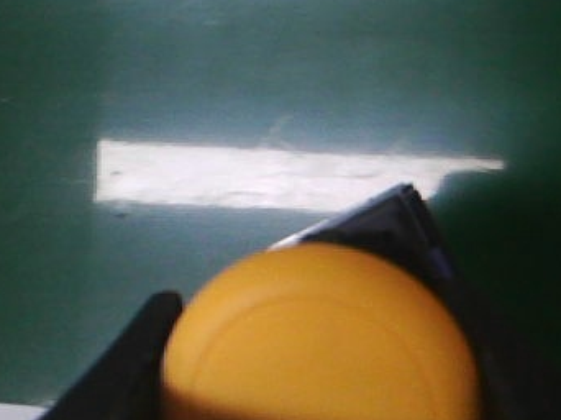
[request] What's the depth to the spot at x=399, y=12 (metres)?
[reply] About 0.231 m.
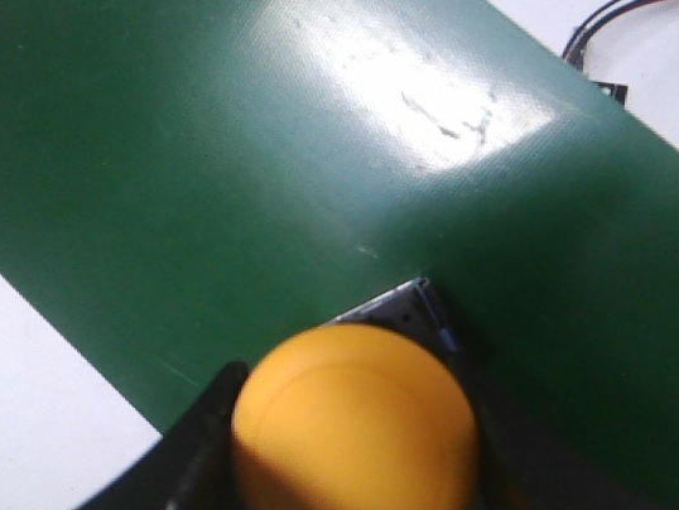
[request] What's the depth to the spot at x=131, y=148 (metres)?
[reply] About 0.180 m.
